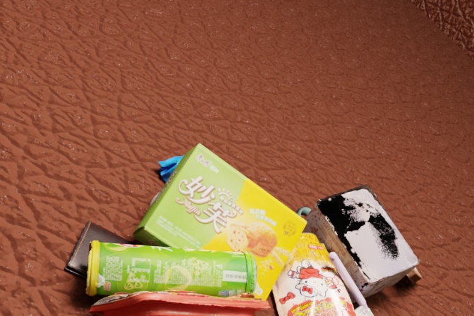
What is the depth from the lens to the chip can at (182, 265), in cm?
85.6
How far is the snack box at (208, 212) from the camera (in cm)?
95.9
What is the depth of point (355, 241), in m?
1.12
